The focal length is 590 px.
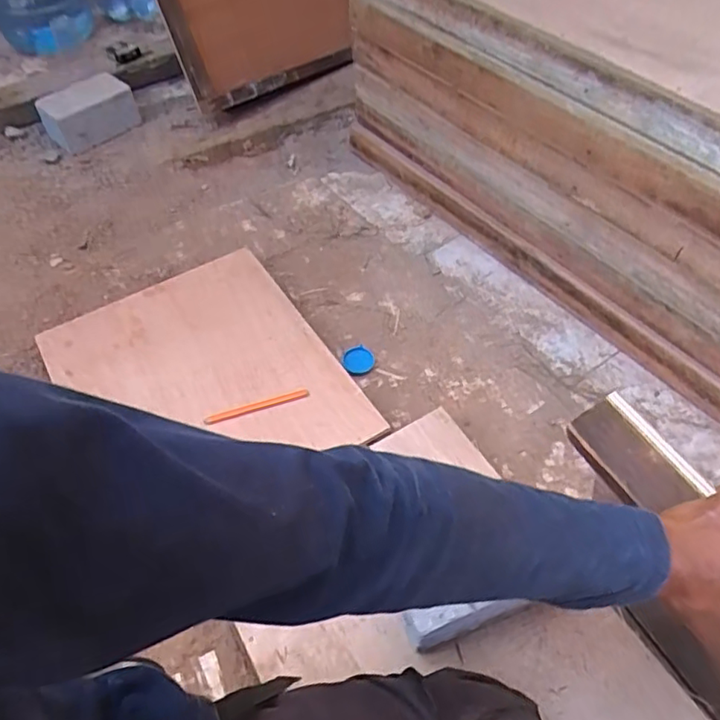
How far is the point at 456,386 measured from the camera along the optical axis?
100.8 centimetres

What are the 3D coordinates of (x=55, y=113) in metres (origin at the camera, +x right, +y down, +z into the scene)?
(-0.760, -0.615, 1.476)

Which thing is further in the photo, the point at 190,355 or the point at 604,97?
the point at 190,355

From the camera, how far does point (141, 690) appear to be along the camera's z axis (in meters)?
0.471

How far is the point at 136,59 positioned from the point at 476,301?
1268 mm

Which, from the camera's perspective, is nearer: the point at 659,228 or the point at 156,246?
the point at 659,228

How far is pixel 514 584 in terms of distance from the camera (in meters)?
0.372

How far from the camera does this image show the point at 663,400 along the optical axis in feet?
3.219

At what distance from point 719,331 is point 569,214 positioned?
293mm

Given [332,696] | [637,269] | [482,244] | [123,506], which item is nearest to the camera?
[123,506]

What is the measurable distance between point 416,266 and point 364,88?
1.401 ft

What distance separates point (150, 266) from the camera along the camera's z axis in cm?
122.1

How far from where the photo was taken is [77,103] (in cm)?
145.3

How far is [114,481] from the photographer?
223 mm

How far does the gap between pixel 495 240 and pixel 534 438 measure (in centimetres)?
43.4

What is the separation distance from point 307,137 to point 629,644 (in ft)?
4.159

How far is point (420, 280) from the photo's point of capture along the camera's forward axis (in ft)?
3.812

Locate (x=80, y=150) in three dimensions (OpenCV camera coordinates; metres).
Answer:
(-0.718, -0.540, 1.520)

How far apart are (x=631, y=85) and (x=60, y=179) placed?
131.9 cm

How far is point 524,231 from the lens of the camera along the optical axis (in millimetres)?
1092

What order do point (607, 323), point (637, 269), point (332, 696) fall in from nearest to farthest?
point (332, 696) < point (637, 269) < point (607, 323)

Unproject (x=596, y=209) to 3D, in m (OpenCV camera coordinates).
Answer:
(0.368, -0.234, 0.921)

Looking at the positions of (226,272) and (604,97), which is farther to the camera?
(226,272)
